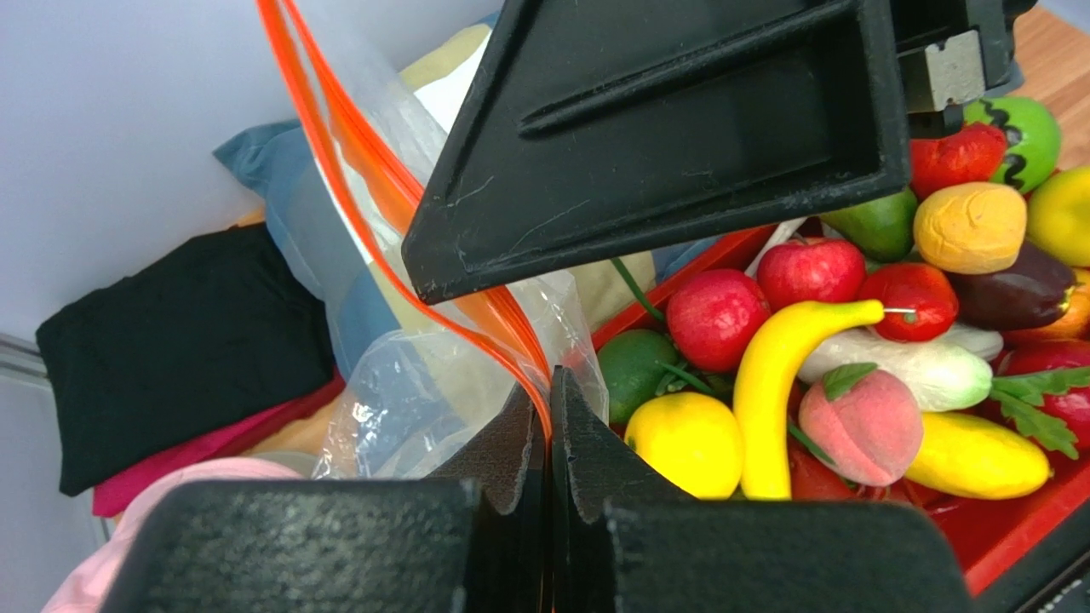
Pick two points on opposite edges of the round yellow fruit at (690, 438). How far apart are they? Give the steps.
Actual size ≈ 7.5 cm
Opposite edges: (641, 405), (741, 472)
Size in pixels = √((741 - 641)² + (472 - 405)²) = 120 px
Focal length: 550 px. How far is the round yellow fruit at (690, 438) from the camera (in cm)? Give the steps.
Depth = focal length × actual size / size in pixels = 550 × 7.5 / 120 = 34.4 cm
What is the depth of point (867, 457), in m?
0.352
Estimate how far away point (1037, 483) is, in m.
0.370
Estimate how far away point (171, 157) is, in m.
0.555
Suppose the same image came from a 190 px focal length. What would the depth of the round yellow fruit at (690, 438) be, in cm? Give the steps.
Depth = focal length × actual size / size in pixels = 190 × 7.5 / 120 = 11.9 cm
